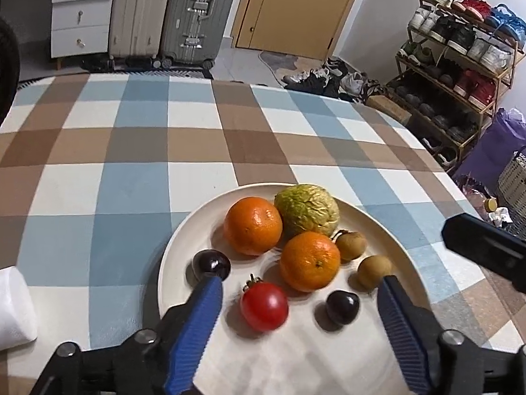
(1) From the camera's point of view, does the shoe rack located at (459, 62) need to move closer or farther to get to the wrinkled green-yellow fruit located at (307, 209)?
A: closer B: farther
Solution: A
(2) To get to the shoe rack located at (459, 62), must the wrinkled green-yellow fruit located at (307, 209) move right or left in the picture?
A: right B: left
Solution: A
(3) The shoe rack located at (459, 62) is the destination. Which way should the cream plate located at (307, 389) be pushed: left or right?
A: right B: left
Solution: A
